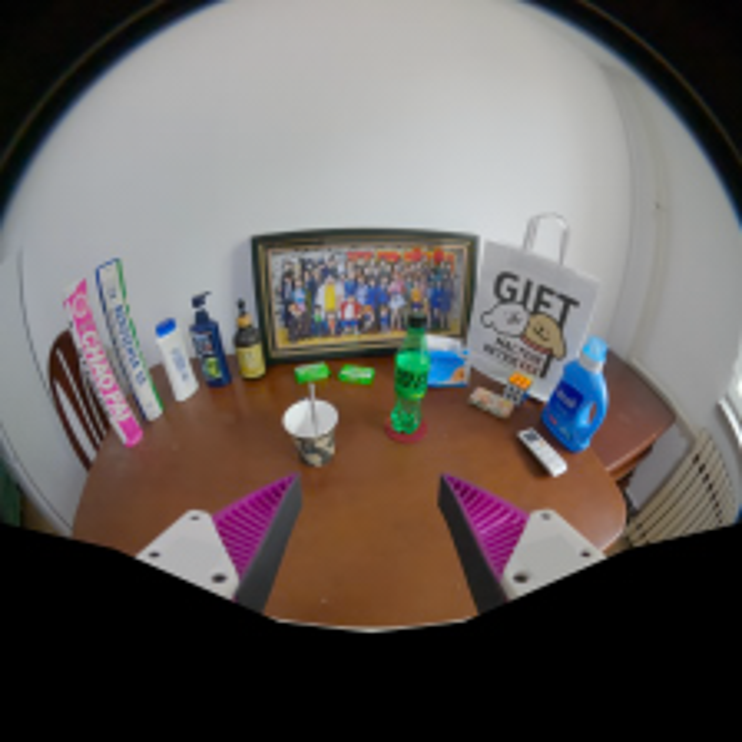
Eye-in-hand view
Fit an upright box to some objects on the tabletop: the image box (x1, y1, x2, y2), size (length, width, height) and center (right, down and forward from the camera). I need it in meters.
- white paper cup: [282, 401, 338, 467]; [0.099, 0.089, 0.092]; [-0.109, 0.118, 0.507] m
- white remote control: [517, 427, 566, 477]; [0.131, 0.050, 0.020]; [0.355, 0.173, 0.508] m

